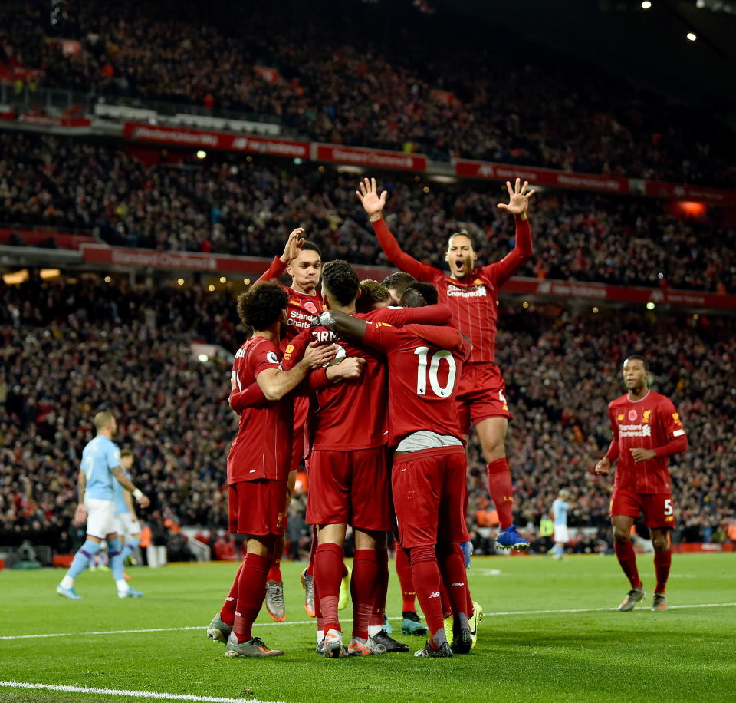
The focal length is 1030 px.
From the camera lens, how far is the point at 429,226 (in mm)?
43469

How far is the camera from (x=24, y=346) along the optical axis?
3156cm

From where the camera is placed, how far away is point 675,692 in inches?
211

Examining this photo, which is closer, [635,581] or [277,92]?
[635,581]

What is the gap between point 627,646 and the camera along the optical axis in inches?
298

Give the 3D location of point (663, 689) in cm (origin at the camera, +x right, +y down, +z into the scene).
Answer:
(157, 180, 546)

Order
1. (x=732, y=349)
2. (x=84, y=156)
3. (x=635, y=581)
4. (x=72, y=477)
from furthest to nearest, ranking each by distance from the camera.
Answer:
1. (x=732, y=349)
2. (x=84, y=156)
3. (x=72, y=477)
4. (x=635, y=581)

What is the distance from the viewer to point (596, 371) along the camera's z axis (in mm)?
41938

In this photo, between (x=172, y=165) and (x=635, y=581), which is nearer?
(x=635, y=581)

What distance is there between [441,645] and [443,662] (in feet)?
0.75

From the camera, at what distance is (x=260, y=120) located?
137ft

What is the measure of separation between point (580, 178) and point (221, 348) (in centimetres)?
1997

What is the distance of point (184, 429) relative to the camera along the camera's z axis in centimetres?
3130

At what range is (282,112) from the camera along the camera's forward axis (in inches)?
1688

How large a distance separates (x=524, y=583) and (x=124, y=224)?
2428cm

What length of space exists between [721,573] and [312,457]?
46.2ft

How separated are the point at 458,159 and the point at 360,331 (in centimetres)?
3934

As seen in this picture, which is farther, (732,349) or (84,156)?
(732,349)

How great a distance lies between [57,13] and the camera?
41156mm

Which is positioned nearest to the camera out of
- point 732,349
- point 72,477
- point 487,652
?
point 487,652

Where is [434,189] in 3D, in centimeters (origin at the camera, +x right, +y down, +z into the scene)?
(303, -738, 4703)

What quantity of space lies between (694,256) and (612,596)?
123 feet

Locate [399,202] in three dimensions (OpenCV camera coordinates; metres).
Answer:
(1.34, -6.40, 44.31)
